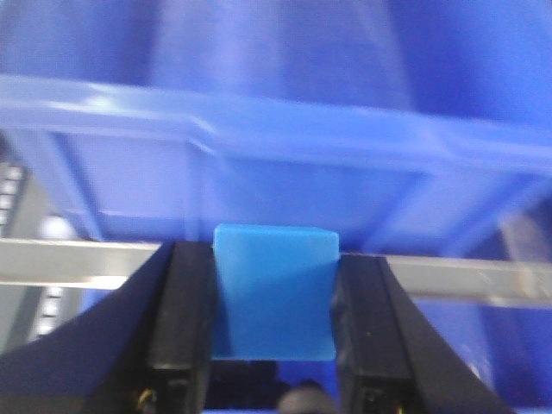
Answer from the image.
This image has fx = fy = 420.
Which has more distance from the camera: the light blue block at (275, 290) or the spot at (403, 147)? spot at (403, 147)
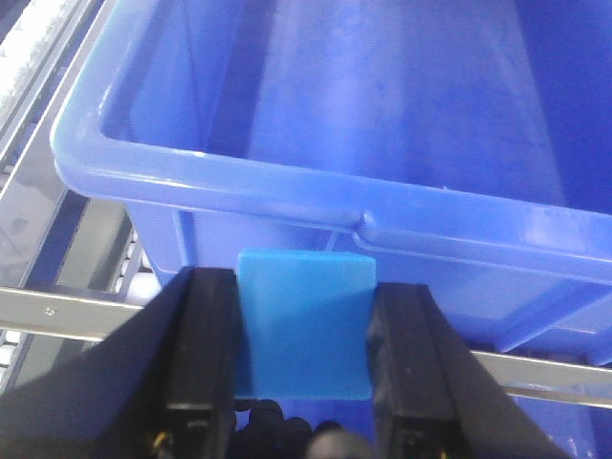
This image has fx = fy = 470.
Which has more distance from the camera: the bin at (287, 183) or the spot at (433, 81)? spot at (433, 81)
